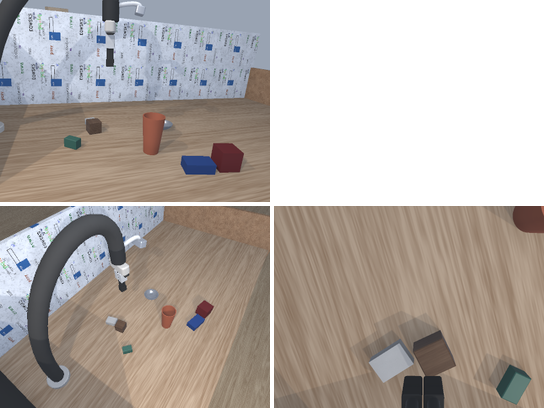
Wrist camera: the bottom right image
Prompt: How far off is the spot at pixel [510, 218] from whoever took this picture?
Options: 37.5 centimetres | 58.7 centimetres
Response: 37.5 centimetres

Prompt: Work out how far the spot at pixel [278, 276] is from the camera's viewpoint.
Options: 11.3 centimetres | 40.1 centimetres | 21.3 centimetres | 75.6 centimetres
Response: 40.1 centimetres

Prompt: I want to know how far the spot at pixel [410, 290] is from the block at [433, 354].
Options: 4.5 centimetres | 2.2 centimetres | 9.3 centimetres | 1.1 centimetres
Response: 9.3 centimetres

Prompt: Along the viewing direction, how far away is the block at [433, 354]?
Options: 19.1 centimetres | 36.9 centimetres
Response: 36.9 centimetres

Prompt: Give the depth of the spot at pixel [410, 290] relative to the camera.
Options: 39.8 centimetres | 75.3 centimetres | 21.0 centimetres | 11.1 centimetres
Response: 39.8 centimetres

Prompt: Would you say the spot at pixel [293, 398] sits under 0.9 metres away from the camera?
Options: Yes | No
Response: Yes

